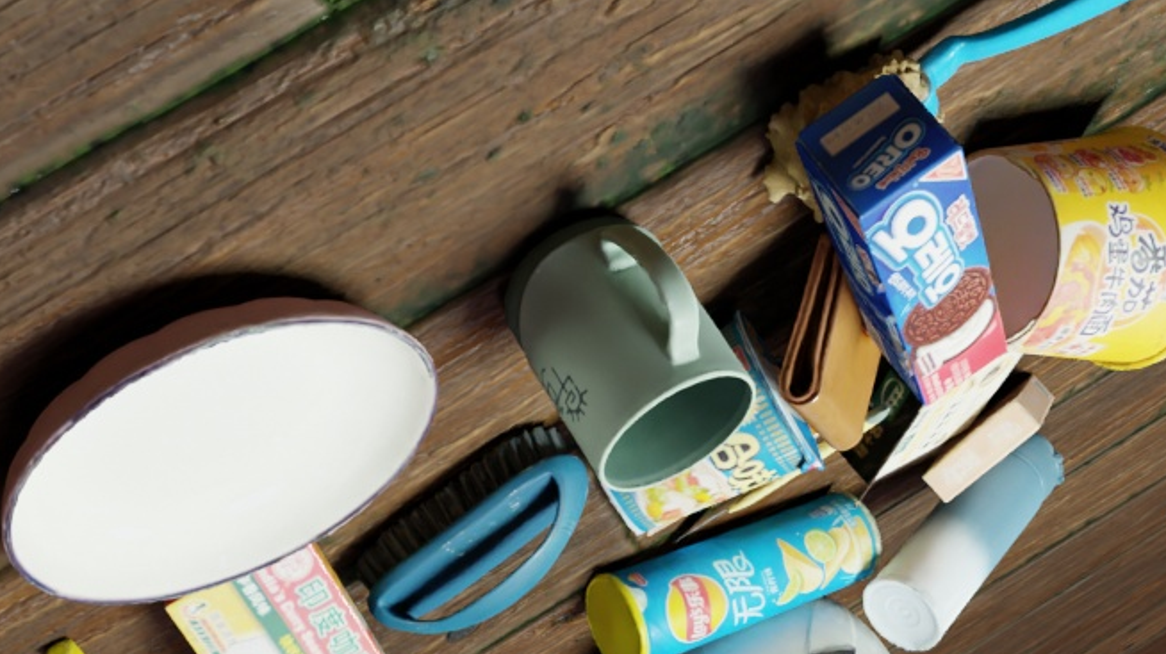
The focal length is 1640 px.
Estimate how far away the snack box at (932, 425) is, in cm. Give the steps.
Edge pixels: (858, 475), (1016, 351)
Actual size across the line of sight ~ 13.1 cm
Size in the image = sqrt((1016 - 858)**2 + (475 - 351)**2) = 201 px
Distance from the camera = focal length * actual size / size in the image = 1640 * 13.1 / 201 = 106.9 cm
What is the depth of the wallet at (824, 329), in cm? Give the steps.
Edge pixels: (824, 234), (844, 451)
Actual size across the line of sight ~ 12.0 cm
Size in the image = sqrt((844 - 824)**2 + (451 - 234)**2) = 218 px
Distance from the camera = focal length * actual size / size in the image = 1640 * 12.0 / 218 = 90.3 cm
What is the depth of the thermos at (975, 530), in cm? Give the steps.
Edge pixels: (1053, 447), (883, 639)
Actual size across the line of sight ~ 19.3 cm
Size in the image = sqrt((1053 - 883)**2 + (639 - 447)**2) = 256 px
Distance from the camera = focal length * actual size / size in the image = 1640 * 19.3 / 256 = 123.6 cm
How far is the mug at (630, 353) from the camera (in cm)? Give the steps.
Edge pixels: (549, 237), (695, 463)
Actual size across the line of sight ~ 12.2 cm
Size in the image = sqrt((695 - 549)**2 + (463 - 237)**2) = 269 px
Distance from the camera = focal length * actual size / size in the image = 1640 * 12.2 / 269 = 74.4 cm
